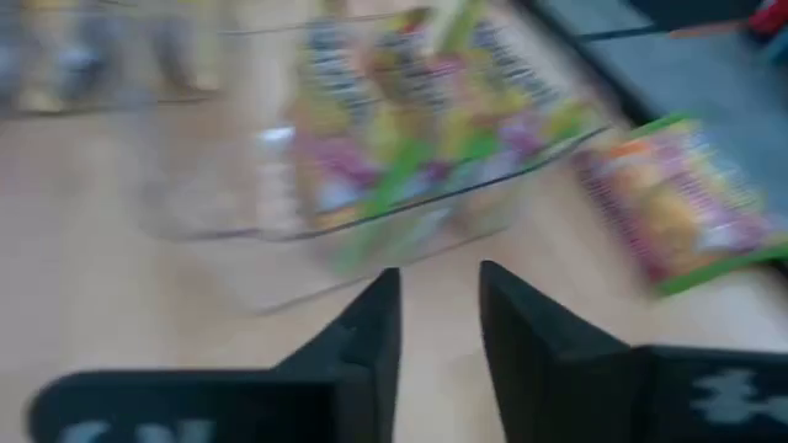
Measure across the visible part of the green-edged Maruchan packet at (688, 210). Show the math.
True size: about 12.9 cm
Edges: (634, 131), (729, 270)
Apparent size = sqrt((729 - 634)^2 + (270 - 131)^2) = 168 px
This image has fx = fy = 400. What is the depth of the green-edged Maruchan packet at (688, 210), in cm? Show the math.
Depth = focal length * true size / apparent size = 400 * 12.9 / 168 = 30.7 cm
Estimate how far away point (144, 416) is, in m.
0.04
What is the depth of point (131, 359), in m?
0.21
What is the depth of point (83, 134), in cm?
29.8
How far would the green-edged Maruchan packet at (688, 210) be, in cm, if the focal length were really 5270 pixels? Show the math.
Depth = focal length * true size / apparent size = 5270 * 12.9 / 168 = 404.7 cm
